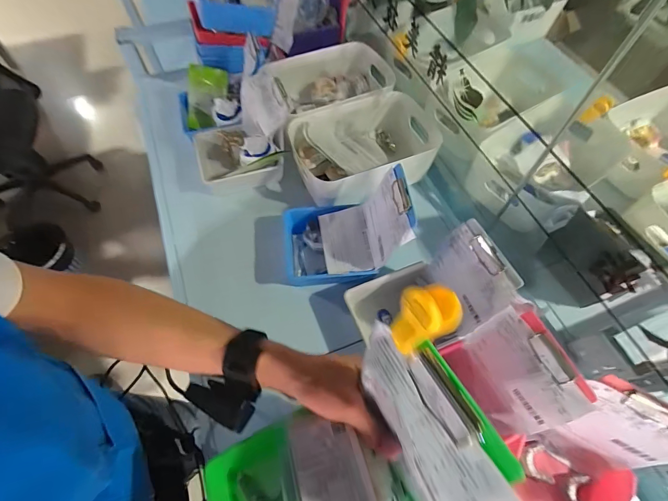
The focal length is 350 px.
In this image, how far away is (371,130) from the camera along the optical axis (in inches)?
32.42

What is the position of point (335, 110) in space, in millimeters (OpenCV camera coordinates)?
(3, -313, 777)

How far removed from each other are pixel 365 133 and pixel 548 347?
0.593 metres

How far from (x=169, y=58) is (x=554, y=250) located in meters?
1.043

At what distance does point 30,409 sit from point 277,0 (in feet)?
2.638

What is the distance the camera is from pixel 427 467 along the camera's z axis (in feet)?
0.841

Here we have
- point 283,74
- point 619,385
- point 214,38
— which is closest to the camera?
point 619,385

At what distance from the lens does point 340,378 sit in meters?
0.342

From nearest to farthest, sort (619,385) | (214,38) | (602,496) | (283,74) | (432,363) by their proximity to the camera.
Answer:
(432,363)
(619,385)
(602,496)
(214,38)
(283,74)

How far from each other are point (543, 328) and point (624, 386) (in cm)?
10.3

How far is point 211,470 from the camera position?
34.2 cm

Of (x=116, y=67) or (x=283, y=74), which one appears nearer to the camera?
(x=283, y=74)

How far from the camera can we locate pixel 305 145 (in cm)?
79.0

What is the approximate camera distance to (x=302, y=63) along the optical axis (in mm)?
836

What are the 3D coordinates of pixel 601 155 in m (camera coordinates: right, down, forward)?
(0.565, -0.200, 0.734)

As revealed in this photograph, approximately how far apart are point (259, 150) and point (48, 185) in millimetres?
1435

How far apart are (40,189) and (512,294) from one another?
1978 mm

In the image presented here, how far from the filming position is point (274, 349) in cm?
35.6

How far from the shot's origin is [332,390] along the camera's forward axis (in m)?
0.340

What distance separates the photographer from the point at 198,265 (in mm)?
720

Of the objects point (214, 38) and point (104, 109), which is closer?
point (214, 38)

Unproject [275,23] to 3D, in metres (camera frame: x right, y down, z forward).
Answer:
(-0.128, -0.497, 0.760)

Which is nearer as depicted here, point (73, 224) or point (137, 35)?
point (137, 35)
